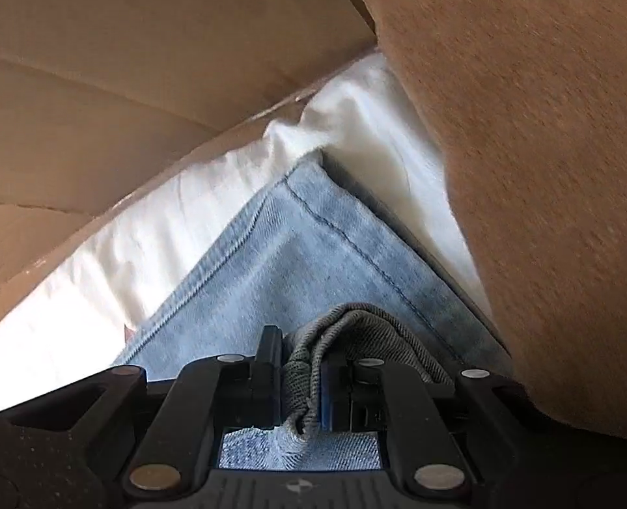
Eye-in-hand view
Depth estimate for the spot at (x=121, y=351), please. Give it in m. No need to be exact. The spot at (x=121, y=351) sits about 0.22 m away.
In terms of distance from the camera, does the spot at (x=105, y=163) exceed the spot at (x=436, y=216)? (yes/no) Yes
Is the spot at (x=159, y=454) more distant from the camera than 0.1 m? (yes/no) No
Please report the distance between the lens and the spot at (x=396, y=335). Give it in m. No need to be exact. 0.14 m, roughly.
